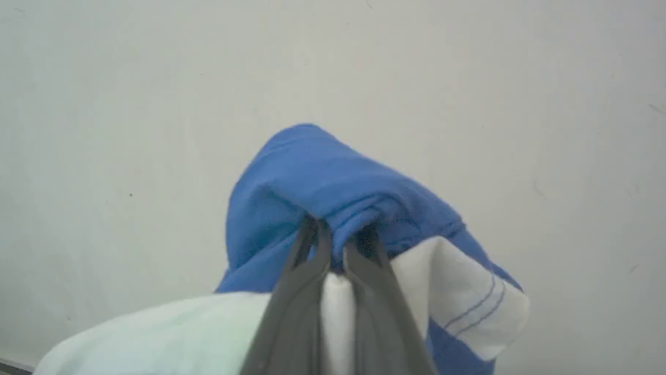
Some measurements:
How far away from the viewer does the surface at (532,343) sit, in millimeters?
496

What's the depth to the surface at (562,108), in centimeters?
38.7

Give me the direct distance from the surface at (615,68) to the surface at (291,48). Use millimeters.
375

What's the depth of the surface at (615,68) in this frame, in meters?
0.357

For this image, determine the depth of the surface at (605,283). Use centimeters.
43.5

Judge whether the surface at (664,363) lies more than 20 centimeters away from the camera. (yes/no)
yes

